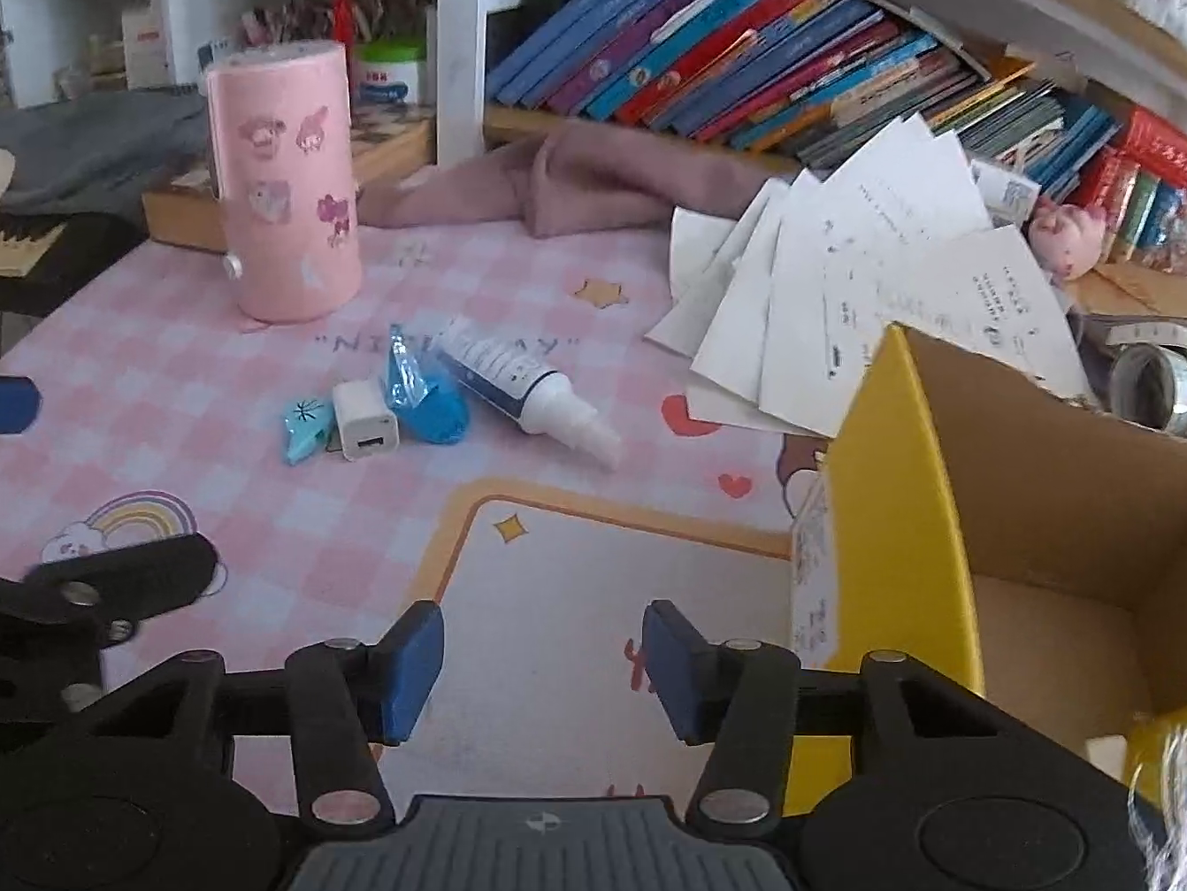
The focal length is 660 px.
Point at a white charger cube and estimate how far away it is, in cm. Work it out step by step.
Location: (364, 425)
Opposite edges: (359, 379), (372, 454)
Size in the image = sqrt((372 - 359)**2 + (454 - 379)**2) = 76 px
Physical size ~ 3.7 cm
Distance from the camera = focal length * physical size / size in the image = 660 * 3.7 / 76 = 32.1 cm
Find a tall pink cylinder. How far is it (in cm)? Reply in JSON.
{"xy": [287, 180], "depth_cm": 32.4}
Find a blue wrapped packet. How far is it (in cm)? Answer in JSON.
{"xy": [420, 401], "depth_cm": 30.3}
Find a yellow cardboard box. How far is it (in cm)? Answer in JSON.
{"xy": [907, 507], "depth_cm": 17.1}
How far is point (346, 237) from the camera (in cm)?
37.8
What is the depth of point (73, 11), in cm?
71.3
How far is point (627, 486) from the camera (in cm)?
31.1
